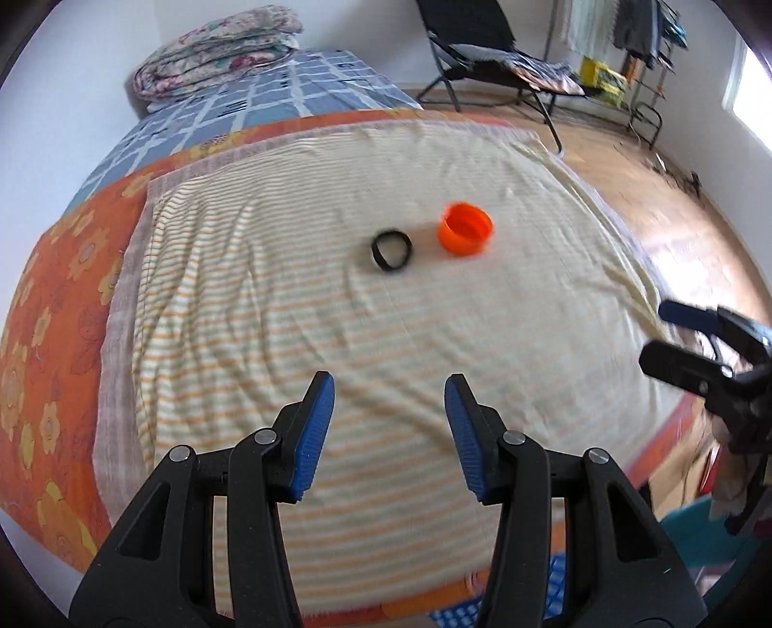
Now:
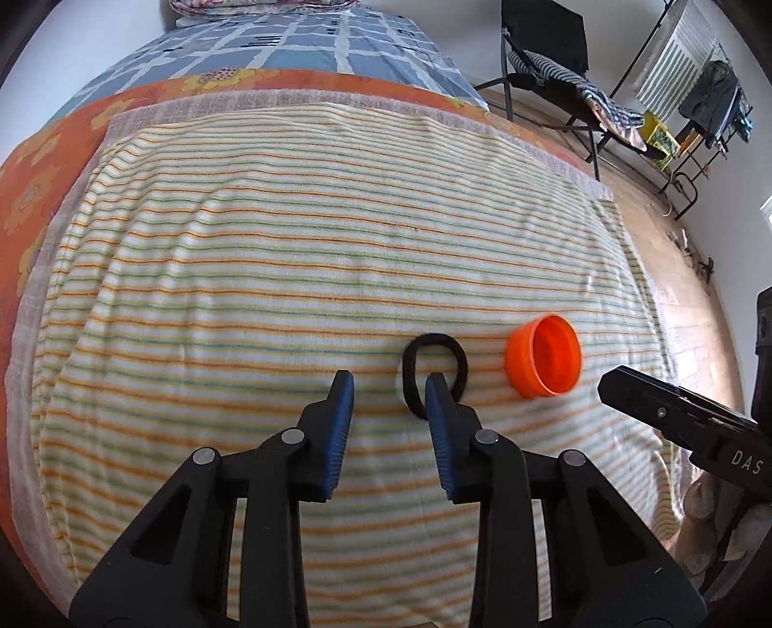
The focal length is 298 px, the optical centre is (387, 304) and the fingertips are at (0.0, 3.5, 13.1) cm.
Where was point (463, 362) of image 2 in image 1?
[409, 242]
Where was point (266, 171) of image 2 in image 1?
[275, 185]
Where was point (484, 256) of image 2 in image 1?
[416, 192]
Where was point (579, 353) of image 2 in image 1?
[489, 221]
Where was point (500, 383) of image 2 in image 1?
[436, 250]
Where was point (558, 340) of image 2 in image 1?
[472, 219]
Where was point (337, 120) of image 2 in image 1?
[309, 148]
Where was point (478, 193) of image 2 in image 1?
[409, 162]
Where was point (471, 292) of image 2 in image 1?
[410, 210]
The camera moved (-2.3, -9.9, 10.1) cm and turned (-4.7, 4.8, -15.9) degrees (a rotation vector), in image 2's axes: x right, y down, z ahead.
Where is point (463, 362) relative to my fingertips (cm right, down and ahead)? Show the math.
In image 1: (409, 242)
Lens distortion: small
Corrected for the turn = (409, 242) rotated by (4.7, -4.8, 15.9) degrees = (404, 222)
Disparity in y = 222 - 362 = -140 px
Pixels from centre = 222 - 304 = -82 px
Depth = (focal length * move down - pixels from centre * move ahead) / disparity = (298 * (-9.9) - (-82) * 10.1) / (-140) = (-2950.2 - (-828.2)) / (-140) = -2122 / (-140) = 15.2 cm
Right of the camera ≈ 4.0 cm
Down from the camera ≈ 3.0 cm
From the fingertips = (right, down, depth) - fingertips = (4.0, 3.0, 15.2) - (0.0, 3.5, 13.1) = (4.0, -0.5, 2.1) cm
Between the fingers? no
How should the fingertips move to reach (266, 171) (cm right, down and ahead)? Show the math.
In image 1: (275, 185)
Lens distortion: too large to triangulate
Depth ≈ 17.2 cm
Right of the camera ≈ -8.0 cm
Down from the camera ≈ -8.8 cm
From the fingertips = (right, down, depth) - fingertips = (-8.0, -8.8, 17.2) - (0.0, 3.5, 13.1) = (-8.0, -12.3, 4.1) cm
Between the fingers? no
